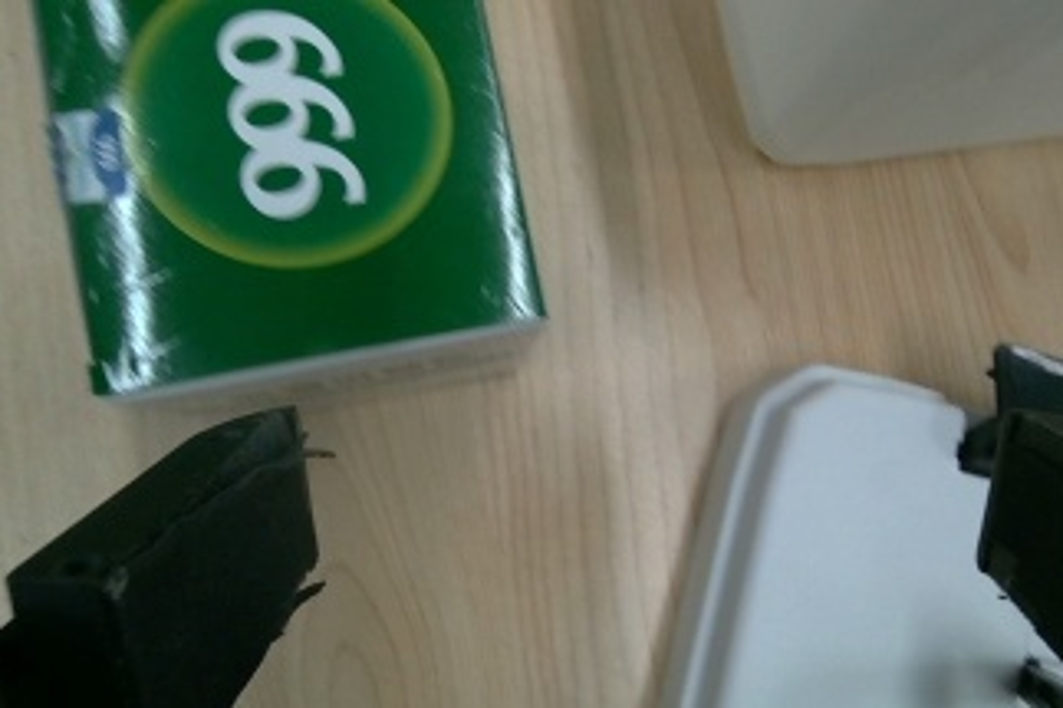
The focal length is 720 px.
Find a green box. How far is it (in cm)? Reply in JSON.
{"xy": [281, 146], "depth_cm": 12.0}
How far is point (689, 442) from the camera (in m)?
0.21
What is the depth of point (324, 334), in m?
0.12
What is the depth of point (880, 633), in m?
0.18
